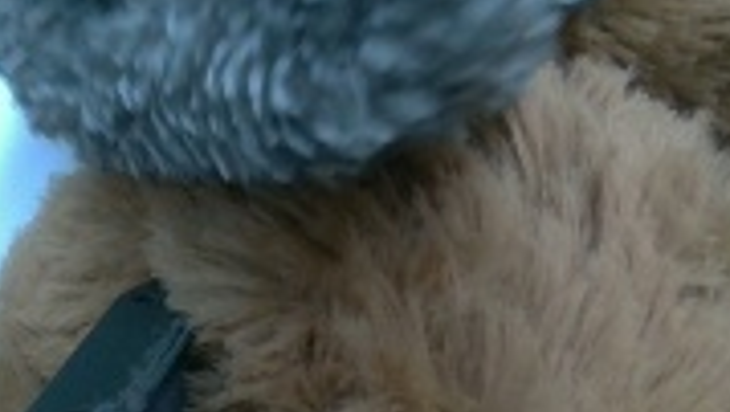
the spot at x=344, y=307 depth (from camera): 3.4in
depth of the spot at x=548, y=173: 3.6in
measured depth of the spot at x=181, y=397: 3.3in
